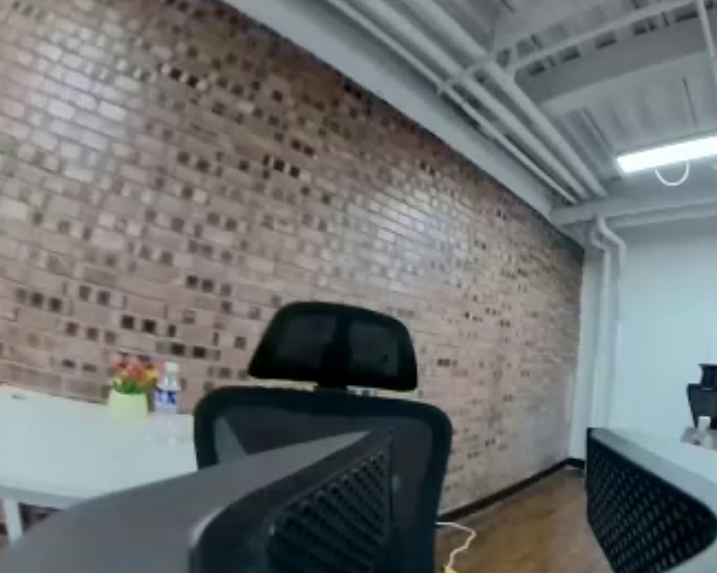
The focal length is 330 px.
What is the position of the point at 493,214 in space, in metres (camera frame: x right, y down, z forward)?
(0.934, -0.522, 2.212)

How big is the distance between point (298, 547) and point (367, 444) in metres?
0.033

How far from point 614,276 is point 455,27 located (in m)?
2.653

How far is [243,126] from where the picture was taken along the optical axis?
54.24 inches

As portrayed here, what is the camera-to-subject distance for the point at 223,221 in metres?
1.348

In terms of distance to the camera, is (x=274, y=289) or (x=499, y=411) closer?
(x=274, y=289)

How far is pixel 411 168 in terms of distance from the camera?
1.830 meters

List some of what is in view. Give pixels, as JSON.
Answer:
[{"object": "chair", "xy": [332, 439]}]

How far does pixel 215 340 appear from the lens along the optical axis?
1.322 meters

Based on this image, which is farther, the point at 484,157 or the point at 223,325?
the point at 484,157

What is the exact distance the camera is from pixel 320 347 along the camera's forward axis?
737mm

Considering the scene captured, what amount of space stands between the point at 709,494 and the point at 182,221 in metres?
1.457

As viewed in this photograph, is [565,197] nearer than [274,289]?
No

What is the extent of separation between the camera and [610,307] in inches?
99.13

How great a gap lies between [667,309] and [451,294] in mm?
2126

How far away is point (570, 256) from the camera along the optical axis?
2.860m

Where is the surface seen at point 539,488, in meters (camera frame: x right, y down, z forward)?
(1.358, 1.739, 2.258)

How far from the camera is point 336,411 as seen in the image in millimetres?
725
